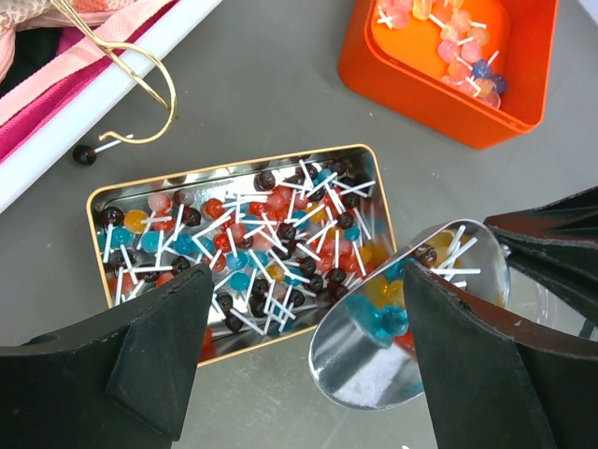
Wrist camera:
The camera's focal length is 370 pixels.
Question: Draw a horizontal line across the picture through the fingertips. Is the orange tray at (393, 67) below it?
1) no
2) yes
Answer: 1

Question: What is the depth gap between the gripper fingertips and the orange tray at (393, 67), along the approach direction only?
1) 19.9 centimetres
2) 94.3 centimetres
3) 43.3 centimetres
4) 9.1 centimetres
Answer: 1

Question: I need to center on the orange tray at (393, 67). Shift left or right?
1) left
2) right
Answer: 2

